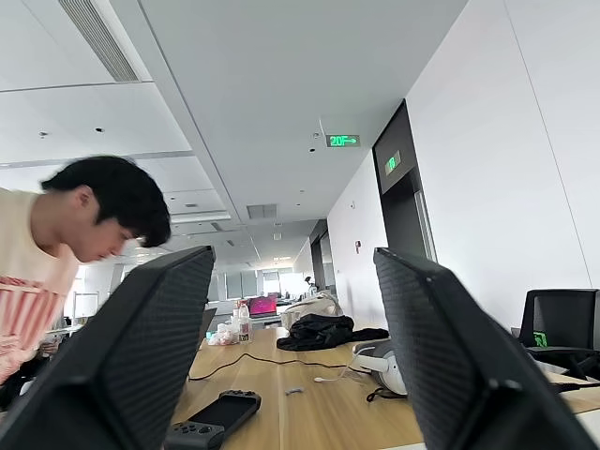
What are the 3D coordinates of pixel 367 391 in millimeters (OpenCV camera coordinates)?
(146, 342, 637)

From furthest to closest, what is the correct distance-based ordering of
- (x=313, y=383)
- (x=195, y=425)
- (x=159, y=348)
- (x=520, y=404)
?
(x=313, y=383) → (x=195, y=425) → (x=159, y=348) → (x=520, y=404)

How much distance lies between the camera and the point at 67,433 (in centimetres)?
4.6

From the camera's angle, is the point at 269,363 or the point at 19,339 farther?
the point at 269,363

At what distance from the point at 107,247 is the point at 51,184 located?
0.609 ft

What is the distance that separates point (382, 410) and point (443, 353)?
1.907 feet

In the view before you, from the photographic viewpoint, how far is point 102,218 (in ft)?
2.143

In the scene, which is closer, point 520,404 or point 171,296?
point 520,404

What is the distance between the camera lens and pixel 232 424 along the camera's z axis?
49.4 centimetres

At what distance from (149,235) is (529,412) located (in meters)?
0.793

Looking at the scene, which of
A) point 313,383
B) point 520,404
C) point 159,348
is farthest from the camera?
point 313,383

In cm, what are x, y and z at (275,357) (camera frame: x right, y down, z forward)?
(-10.0, 43.1, 102.8)

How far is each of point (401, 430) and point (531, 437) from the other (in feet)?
1.715

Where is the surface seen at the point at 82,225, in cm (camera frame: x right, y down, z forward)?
(-50.1, -3.0, 64.5)

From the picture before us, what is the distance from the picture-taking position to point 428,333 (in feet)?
0.214

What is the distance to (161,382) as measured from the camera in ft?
0.221

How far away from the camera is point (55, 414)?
0.147 feet

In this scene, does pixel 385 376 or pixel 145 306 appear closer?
pixel 145 306

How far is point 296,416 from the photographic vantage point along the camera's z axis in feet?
1.800

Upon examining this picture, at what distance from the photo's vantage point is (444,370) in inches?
2.38

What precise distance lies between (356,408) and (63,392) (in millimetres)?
619

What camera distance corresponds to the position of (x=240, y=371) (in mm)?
892

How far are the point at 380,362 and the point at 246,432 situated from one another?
0.987 feet
